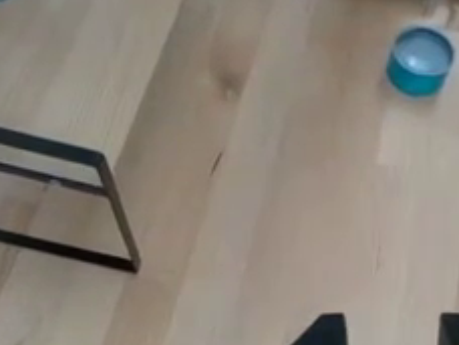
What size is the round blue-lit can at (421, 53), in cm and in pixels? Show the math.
Physical span ~ 7.1 cm
Edges: (409, 93), (430, 29)
Span in pixels = sqrt((430 - 409)**2 + (93 - 29)**2) = 67 px
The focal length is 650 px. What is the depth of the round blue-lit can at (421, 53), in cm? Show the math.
Depth = focal length * physical span / span in pixels = 650 * 7.1 / 67 = 68.9 cm
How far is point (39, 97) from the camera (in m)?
0.45
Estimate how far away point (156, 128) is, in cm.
61.8
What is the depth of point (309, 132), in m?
0.64
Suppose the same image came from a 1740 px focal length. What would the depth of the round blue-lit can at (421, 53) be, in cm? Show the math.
Depth = focal length * physical span / span in pixels = 1740 * 7.1 / 67 = 184.4 cm
